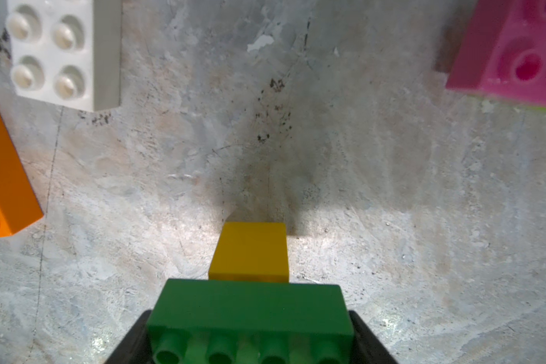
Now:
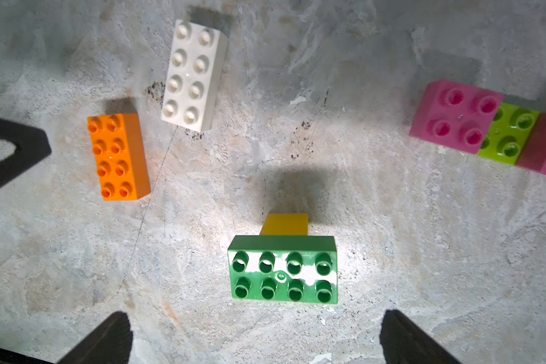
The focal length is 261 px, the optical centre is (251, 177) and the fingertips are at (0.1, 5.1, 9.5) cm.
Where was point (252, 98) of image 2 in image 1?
[182, 44]
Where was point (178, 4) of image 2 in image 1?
out of view
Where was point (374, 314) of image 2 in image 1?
[387, 339]
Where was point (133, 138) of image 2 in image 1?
out of view
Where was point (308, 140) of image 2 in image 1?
[282, 110]
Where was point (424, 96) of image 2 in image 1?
[476, 14]
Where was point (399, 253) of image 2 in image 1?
[421, 261]
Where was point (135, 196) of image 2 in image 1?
[7, 230]
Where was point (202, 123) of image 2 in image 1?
[95, 95]
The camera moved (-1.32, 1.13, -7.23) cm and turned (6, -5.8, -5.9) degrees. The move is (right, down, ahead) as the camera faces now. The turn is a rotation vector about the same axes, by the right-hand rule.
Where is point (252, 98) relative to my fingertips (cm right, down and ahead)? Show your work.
Same point in image 1: (182, 44)
Lens distortion: small
With the camera's turn undone = (182, 44) rotated by (-6, 5.8, 5.9) degrees = (224, 74)
Disparity in x = 224 − 252 = -28 px
Pixels from centre = 224 − 251 = -27 px
Depth = (focal length × move right − pixels from centre × move ahead) ÷ disparity = (261 × (-1.32) − (-27) × (-7.23)) ÷ (-28) = (-344.52 − 195.21) ÷ (-28) = -539.73 ÷ (-28) = 19.3 cm
Right of the camera ≈ 0.0 cm
Down from the camera ≈ -5.5 cm
From the fingertips = (right, down, depth) − fingertips = (0.0, -5.5, 19.3) − (0.1, 5.1, 9.5) = (-0.1, -10.6, 9.8) cm
Is that point where the fingertips would close? no
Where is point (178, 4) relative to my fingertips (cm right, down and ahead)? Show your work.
Same point in image 1: out of view, so can't triangulate
Depth ≈ 18.6 cm
Right of the camera ≈ -5.2 cm
Down from the camera ≈ -11.5 cm
From the fingertips = (right, down, depth) − fingertips = (-5.2, -11.5, 18.6) − (0.1, 5.1, 9.5) = (-5.3, -16.6, 9.1) cm
Is that point where the fingertips would close? no
